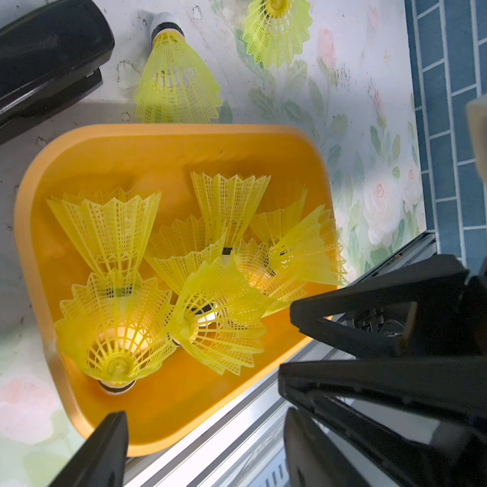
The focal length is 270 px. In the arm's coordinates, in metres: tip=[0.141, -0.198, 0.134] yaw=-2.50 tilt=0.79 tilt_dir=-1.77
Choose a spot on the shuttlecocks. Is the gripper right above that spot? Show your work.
Shuttlecocks: pixel (115, 349)
Spot straight below the gripper: (125, 355)
Gap right in the image ≈ -0.005 m
Gap up in the image ≈ 0.004 m
Image right, in the arm's axes = (cos(yaw), sin(yaw)) = (cos(-2.50), sin(-2.50)) = (-0.801, -0.598)
Image up, in the arm's axes = (-sin(yaw), cos(yaw)) = (0.598, -0.801)
Move = gap right * image right + gap up * image up = -0.005 * (-0.801, -0.598) + 0.004 * (0.598, -0.801) = (0.006, 0.000) m
Target = tip + move = (0.141, -0.198) + (0.006, 0.000) = (0.147, -0.198) m
Distance to move = sqrt(0.006^2 + 0.000^2) = 0.006 m
Lined up (within 0.02 m)? 0.006 < 0.02, so yes
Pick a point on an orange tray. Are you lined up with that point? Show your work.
Orange tray: pixel (161, 135)
Spot straight below the gripper: (125, 355)
Gap right in the image ≈ 0.012 m
Gap up in the image ≈ 0.116 m
Image right, in the arm's axes = (cos(yaw), sin(yaw)) = (cos(-2.50), sin(-2.50)) = (-0.801, -0.598)
Image up, in the arm's axes = (-sin(yaw), cos(yaw)) = (0.598, -0.801)
Move = gap right * image right + gap up * image up = 0.012 * (-0.801, -0.598) + 0.116 * (0.598, -0.801) = (0.060, -0.100) m
Target = tip + move = (0.141, -0.198) + (0.060, -0.100) = (0.201, -0.298) m
Distance to move = sqrt(0.060^2 + (-0.100)^2) = 0.117 m
Lined up (within 0.02 m)? 0.117 >= 0.02, so no
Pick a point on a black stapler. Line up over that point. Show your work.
Black stapler: pixel (15, 71)
Spot straight below the gripper: (125, 355)
Gap right in the image ≈ -0.053 m
Gap up in the image ≈ 0.139 m
Image right, in the arm's axes = (cos(yaw), sin(yaw)) = (cos(-2.50), sin(-2.50)) = (-0.801, -0.598)
Image up, in the arm's axes = (-sin(yaw), cos(yaw)) = (0.598, -0.801)
Move = gap right * image right + gap up * image up = -0.053 * (-0.801, -0.598) + 0.139 * (0.598, -0.801) = (0.126, -0.080) m
Target = tip + move = (0.141, -0.198) + (0.126, -0.080) = (0.267, -0.278) m
Distance to move = sqrt(0.126^2 + (-0.080)^2) = 0.149 m
Lined up before the move (within 0.02 m)? 0.149 >= 0.02, so no
